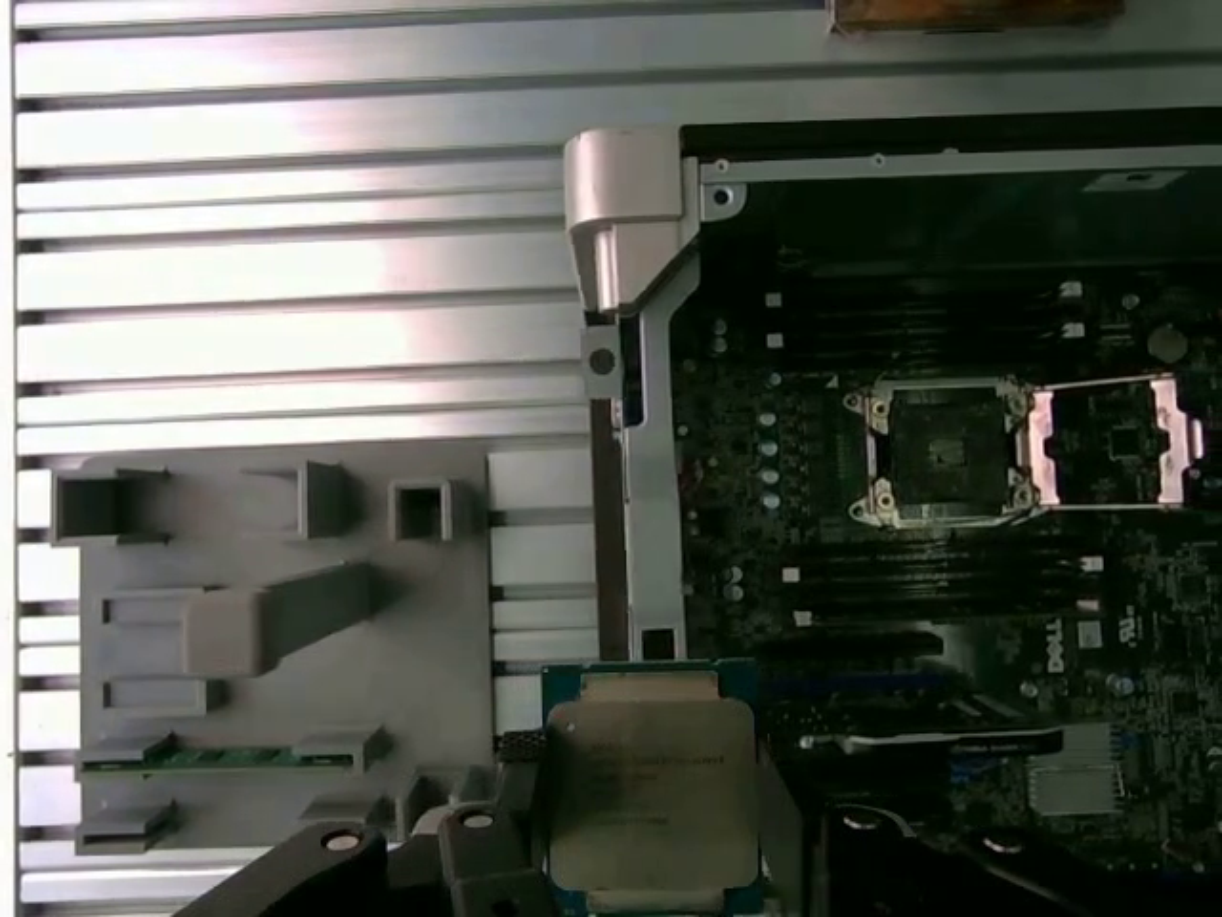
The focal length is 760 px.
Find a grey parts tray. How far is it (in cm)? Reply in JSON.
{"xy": [287, 629], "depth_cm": 28.7}
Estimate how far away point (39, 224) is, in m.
0.416
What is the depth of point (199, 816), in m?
0.393
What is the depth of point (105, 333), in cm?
41.2
